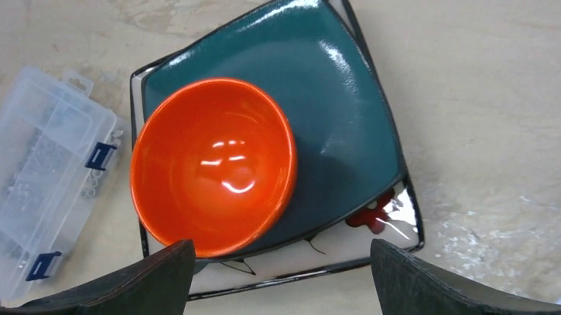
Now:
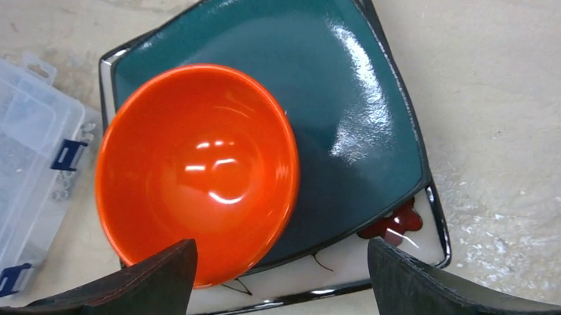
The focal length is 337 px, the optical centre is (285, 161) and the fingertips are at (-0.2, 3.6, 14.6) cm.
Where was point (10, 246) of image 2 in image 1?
[45, 236]
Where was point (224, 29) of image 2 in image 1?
[238, 51]
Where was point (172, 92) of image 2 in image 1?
[196, 100]
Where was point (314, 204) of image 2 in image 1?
[309, 195]
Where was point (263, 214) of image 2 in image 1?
[266, 199]
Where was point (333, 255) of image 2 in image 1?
[325, 239]
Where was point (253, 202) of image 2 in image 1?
[258, 191]
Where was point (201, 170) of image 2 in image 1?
[216, 164]
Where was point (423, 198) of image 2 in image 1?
[401, 192]
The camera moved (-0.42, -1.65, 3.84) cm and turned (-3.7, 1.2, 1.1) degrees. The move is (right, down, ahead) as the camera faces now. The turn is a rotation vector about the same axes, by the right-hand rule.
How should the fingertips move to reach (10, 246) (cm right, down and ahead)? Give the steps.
In image 1: (45, 236)
Lens distortion: small
Corrected for the turn = (45, 236) rotated by (3.7, -1.2, -1.1) degrees = (39, 219)
Shift in x = 39 − 10 = 29 px
Pixels from centre = 39 − 285 = -246 px
Depth = (focal length × move right − pixels from centre × move ahead) ÷ shift = (337 × (-0.42) − (-246) × 3.84) ÷ 29 = (-141.54 − (-944.64)) ÷ 29 = 803.1 ÷ 29 = 27.7 cm
Right of the camera ≈ -23.0 cm
Down from the camera ≈ 7.1 cm
From the fingertips = (right, down, depth) − fingertips = (-23.0, 7.1, 27.7) − (-0.2, 3.6, 14.6) = (-22.8, 3.5, 13.1) cm
Between the fingers? no
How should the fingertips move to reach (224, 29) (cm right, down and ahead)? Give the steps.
In image 1: (238, 51)
Lens distortion: small
Corrected for the turn = (238, 51) rotated by (3.7, -1.2, -1.1) degrees = (227, 27)
Shift in x = 227 − 224 = 3 px, too small to triangulate
Depth ≈ 22.8 cm
Right of the camera = (x − centre x) × depth ÷ focal length = (224 − 285) × 22.8 ÷ 337 = -4.1 cm
Down from the camera = (y − centre y) × depth ÷ focal length = (29 − 161) × 22.8 ÷ 337 = -8.9 cm
From the fingertips = (right, down, depth) − fingertips = (-4.1, -8.9, 22.8) − (-0.2, 3.6, 14.6) = (-3.9, -12.5, 8.2) cm
Between the fingers? no
